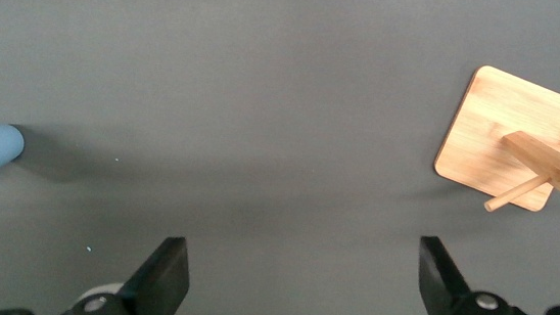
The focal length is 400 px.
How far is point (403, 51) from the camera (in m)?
0.54
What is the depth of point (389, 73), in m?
0.54
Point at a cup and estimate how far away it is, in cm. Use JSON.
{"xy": [3, 146], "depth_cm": 54.7}
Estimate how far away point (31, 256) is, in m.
0.62
